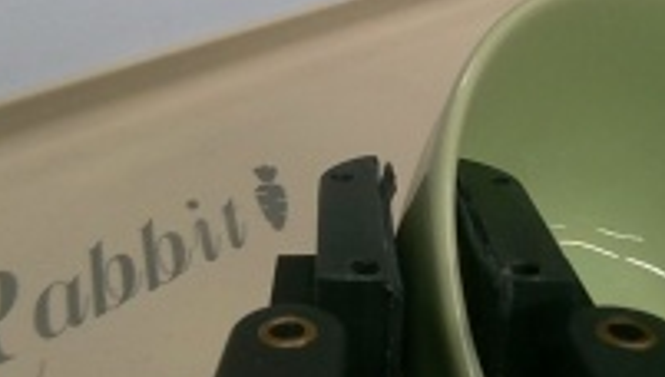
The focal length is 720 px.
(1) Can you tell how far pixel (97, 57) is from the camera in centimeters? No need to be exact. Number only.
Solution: 20
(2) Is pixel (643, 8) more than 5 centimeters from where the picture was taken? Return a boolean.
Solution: True
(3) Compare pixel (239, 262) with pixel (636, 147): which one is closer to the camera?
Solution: pixel (636, 147)
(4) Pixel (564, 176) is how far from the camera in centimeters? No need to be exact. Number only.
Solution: 14
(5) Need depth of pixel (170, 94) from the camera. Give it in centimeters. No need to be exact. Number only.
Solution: 20
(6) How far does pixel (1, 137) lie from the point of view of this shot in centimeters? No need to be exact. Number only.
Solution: 17
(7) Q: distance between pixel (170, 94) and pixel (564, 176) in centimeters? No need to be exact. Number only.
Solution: 11
